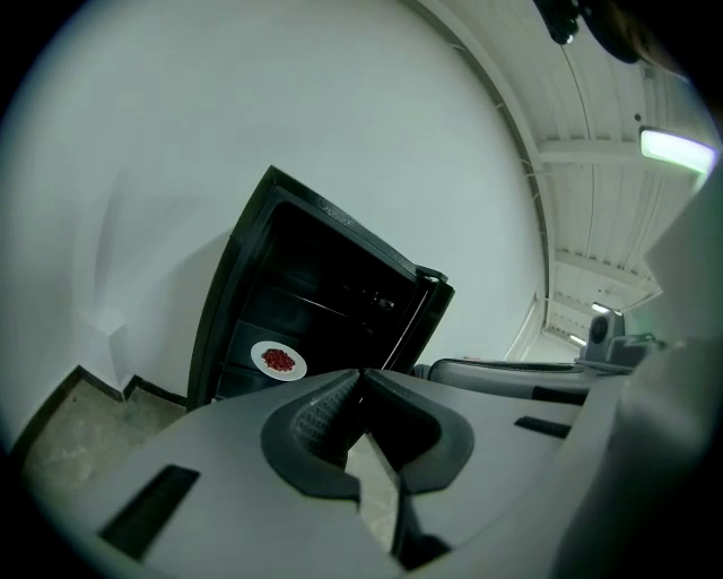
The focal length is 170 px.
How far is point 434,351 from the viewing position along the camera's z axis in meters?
1.123

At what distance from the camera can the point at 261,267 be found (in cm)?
49.6

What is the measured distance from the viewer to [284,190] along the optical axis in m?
0.207

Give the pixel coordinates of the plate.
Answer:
(279,362)

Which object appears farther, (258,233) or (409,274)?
(409,274)

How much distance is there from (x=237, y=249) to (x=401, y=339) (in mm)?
350

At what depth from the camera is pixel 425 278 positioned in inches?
14.61

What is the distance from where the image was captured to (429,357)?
1129mm

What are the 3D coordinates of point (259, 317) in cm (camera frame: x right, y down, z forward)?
(-35.5, 9.9, 53.3)

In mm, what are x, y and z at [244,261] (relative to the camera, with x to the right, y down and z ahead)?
(-165, -38, 211)

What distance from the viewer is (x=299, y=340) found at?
24.74 inches

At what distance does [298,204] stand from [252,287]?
0.399 metres

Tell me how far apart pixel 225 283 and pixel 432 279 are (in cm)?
38.2

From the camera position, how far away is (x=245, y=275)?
24.8cm

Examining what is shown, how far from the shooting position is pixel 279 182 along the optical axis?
0.659ft

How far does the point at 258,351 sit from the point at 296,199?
39.8 centimetres
